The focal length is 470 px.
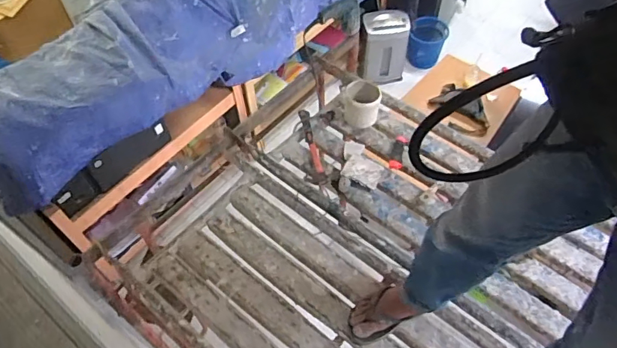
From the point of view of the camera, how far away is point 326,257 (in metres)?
1.257

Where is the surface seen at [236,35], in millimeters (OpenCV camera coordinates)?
(-424, -811, 2787)

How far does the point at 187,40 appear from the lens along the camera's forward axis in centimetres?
264.6

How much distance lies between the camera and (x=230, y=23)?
278.0cm

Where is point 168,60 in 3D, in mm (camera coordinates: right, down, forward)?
(-752, -610, 2551)

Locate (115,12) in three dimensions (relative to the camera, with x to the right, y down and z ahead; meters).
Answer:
(-1.043, -0.875, 2.572)

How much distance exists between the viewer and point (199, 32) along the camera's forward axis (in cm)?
267.5

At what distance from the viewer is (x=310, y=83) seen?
1.698 m

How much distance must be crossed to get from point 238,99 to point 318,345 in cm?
195.1

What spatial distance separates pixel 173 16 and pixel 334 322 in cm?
212.1

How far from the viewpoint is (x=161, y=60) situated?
253.4cm

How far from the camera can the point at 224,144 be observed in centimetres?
148.1

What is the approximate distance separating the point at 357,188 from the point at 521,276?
1.579ft

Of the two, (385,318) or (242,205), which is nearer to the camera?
(385,318)

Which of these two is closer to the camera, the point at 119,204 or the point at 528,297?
the point at 528,297

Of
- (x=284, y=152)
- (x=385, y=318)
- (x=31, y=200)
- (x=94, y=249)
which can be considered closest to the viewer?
(x=385, y=318)

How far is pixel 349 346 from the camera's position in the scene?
3.687 feet

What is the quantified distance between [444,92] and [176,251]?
1.915 m

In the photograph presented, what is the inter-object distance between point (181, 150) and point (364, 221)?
5.633 ft

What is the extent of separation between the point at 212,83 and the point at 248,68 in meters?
0.257

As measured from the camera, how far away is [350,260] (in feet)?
4.091

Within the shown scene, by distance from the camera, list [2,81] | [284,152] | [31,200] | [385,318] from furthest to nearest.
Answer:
[2,81] > [31,200] > [284,152] > [385,318]

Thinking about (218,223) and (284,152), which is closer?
(218,223)
